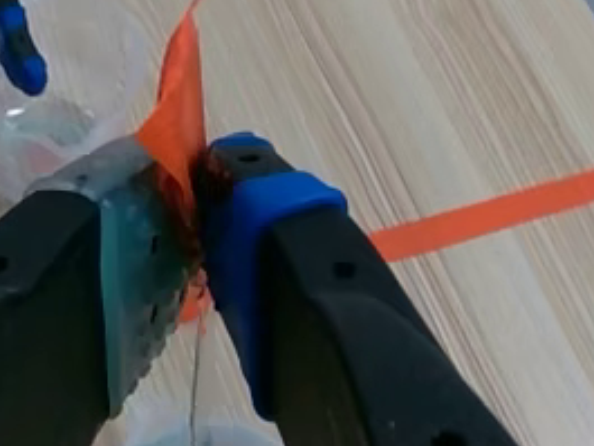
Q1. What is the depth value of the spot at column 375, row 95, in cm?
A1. 54.0 cm

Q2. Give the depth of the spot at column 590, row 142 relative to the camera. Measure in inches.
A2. 22.2 in

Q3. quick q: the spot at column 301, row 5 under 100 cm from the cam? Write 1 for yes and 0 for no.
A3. 1

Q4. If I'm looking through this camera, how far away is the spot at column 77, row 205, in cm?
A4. 10.2 cm

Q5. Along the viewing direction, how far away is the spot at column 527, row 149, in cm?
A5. 55.1 cm

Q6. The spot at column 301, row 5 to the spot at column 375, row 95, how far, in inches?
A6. 3.1 in

